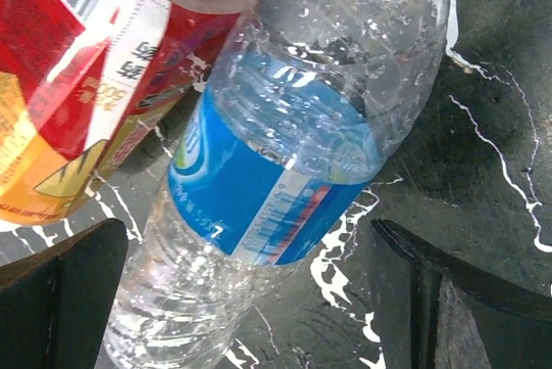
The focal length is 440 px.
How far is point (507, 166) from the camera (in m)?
0.152
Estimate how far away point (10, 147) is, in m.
0.157
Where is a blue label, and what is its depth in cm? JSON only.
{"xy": [243, 188], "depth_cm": 12.3}
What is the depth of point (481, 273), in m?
0.096
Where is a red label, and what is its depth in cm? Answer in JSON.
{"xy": [69, 60], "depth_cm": 12.9}
